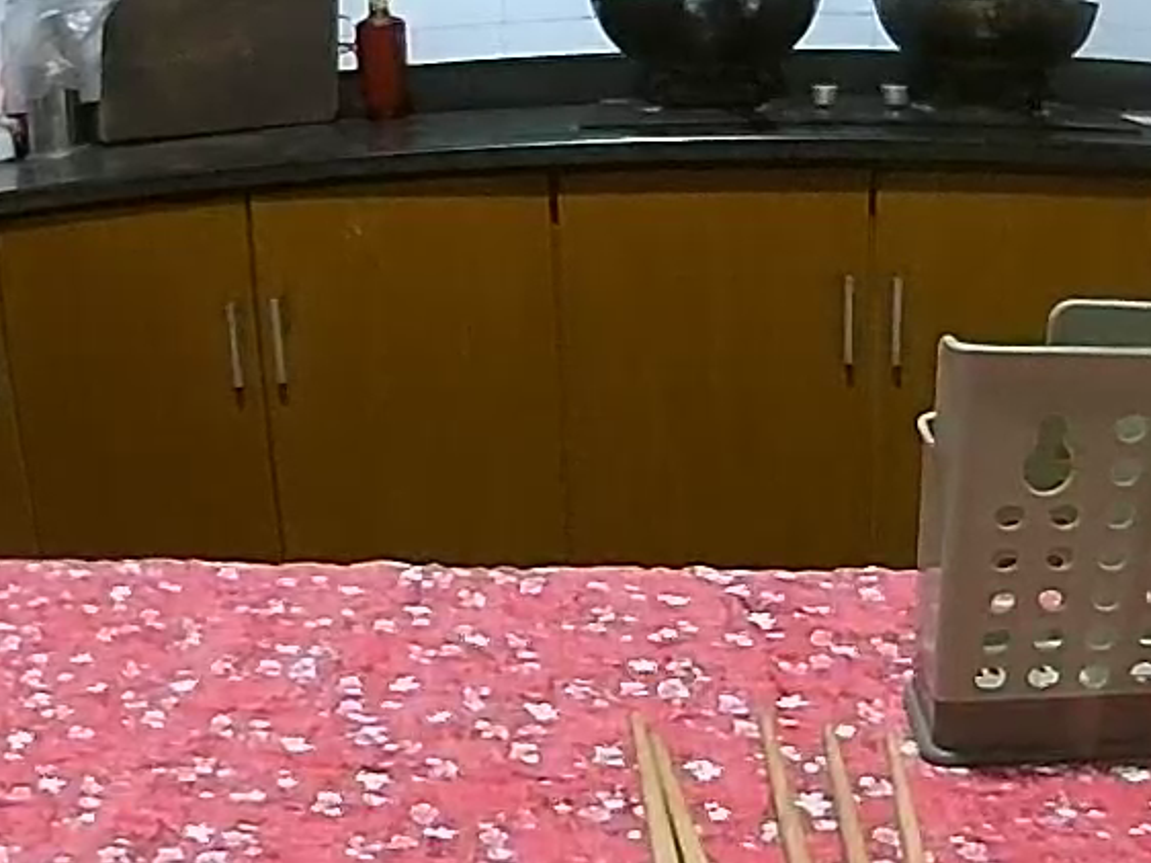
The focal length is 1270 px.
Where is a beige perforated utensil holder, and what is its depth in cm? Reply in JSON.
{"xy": [1121, 542], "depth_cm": 38.2}
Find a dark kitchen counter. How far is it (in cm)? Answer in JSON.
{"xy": [482, 142], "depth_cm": 148.5}
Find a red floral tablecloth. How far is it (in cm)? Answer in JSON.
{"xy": [277, 847], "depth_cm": 36.7}
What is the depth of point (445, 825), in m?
0.383
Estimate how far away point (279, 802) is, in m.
0.391
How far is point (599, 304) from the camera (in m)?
1.498
